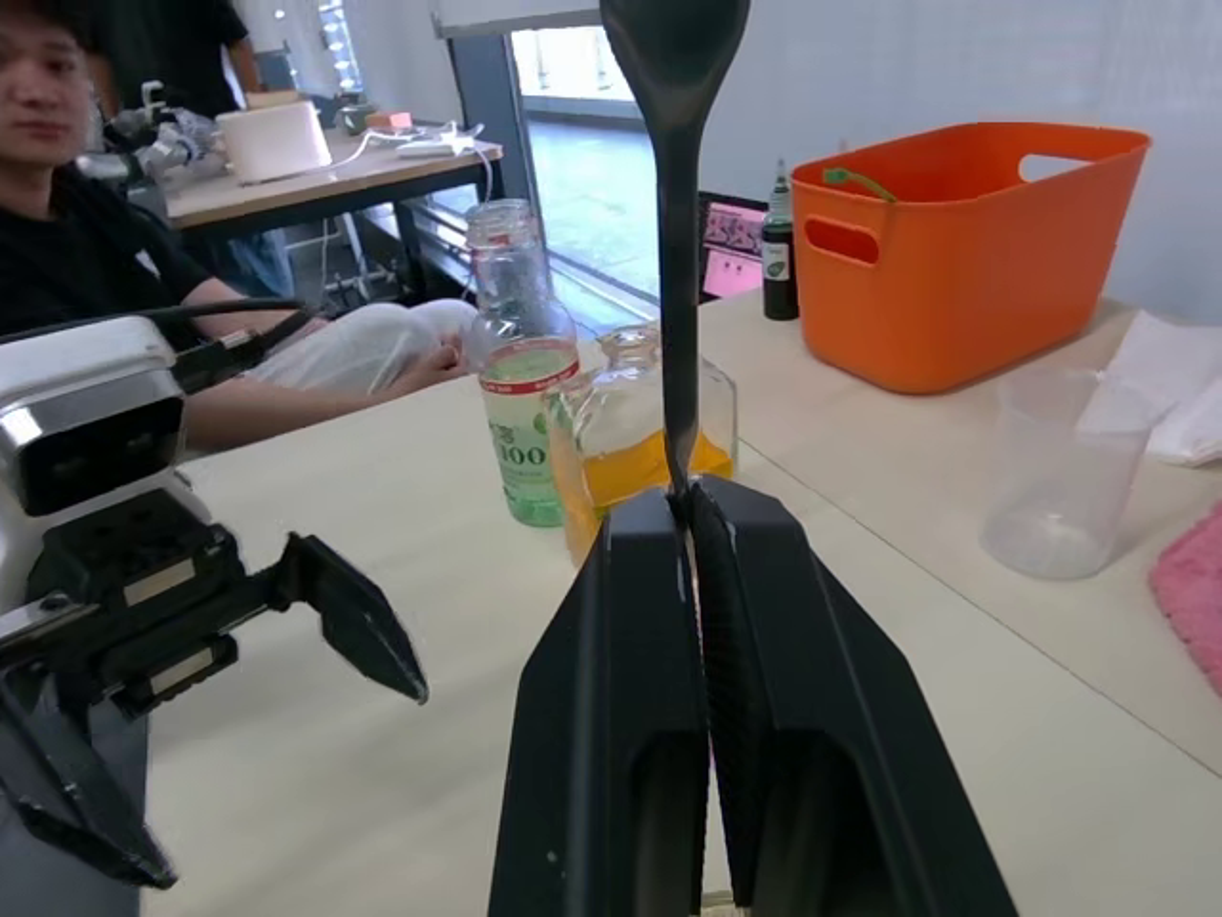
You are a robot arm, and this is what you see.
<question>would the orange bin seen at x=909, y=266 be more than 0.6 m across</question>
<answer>No</answer>
